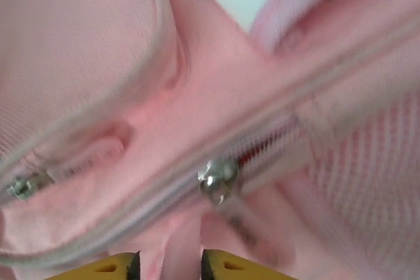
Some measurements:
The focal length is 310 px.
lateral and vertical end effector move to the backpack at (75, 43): 1.8 in left, 2.2 in up.
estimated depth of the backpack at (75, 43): 5.5 in.
